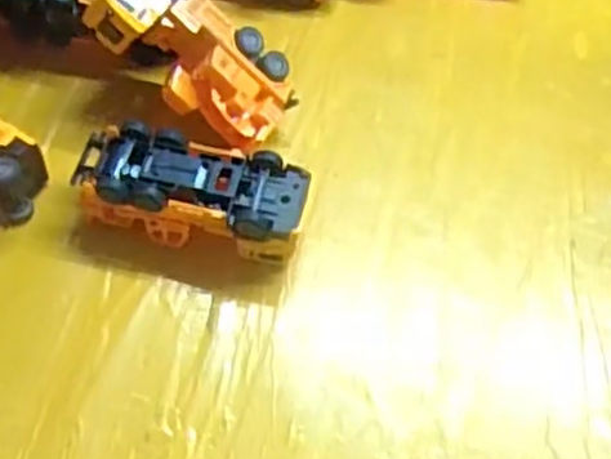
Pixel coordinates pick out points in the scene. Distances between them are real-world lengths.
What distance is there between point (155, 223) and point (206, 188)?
1.27 inches

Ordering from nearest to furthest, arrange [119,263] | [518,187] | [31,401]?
[31,401], [119,263], [518,187]

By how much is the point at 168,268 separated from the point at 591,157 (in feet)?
0.75

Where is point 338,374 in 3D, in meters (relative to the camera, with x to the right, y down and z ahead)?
(0.014, 0.064, 0.371)

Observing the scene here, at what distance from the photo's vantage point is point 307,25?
1.544ft

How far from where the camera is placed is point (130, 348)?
14.38 inches

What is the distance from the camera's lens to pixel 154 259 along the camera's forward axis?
0.39m

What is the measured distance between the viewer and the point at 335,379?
1.213ft

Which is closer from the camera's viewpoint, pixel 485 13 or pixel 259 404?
pixel 259 404

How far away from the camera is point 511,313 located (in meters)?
0.39

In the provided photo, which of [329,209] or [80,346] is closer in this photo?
[80,346]

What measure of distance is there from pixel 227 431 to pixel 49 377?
0.08 meters

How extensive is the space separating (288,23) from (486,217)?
15.7 centimetres

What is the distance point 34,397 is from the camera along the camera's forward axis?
35.0 cm

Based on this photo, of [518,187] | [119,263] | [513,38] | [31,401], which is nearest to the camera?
[31,401]

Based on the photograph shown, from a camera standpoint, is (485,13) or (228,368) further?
(485,13)

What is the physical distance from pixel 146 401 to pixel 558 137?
0.836 feet

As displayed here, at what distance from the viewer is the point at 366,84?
1.498 feet

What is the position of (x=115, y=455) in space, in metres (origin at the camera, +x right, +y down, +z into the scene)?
(-0.079, 0.094, 0.342)

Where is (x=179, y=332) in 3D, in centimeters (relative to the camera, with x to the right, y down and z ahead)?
(-5.6, 4.6, 37.2)

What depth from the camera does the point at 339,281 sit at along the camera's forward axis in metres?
0.39

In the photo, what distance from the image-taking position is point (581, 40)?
1.593ft

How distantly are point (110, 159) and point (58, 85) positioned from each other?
0.287ft
